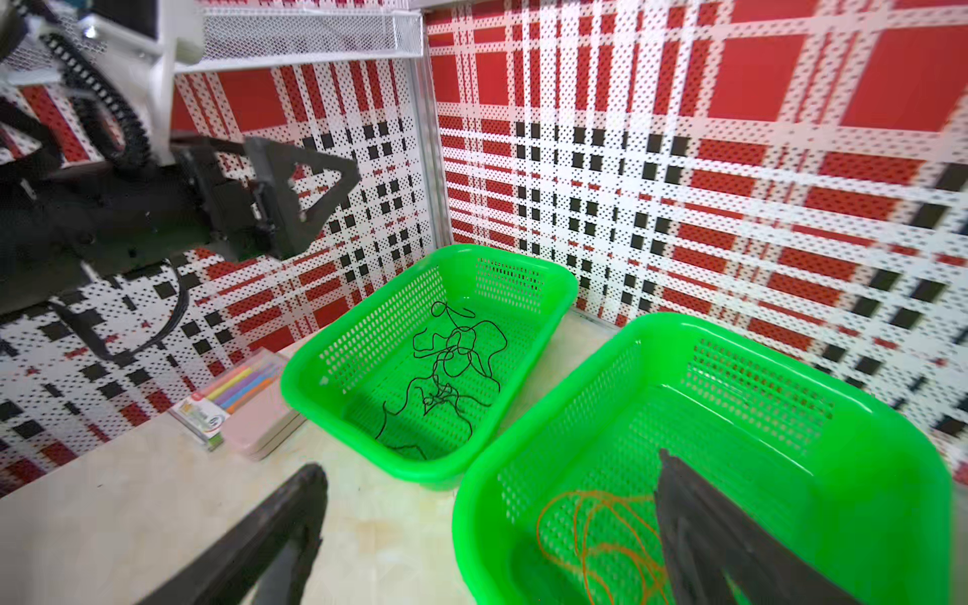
### How much more forward travel do the fingers need to be level with the green basket at (x=445, y=381)? Reply in plain English.
Around 32.5 cm to go.

### The green basket at (x=445, y=381) - right of the hand or not? True or false?
false

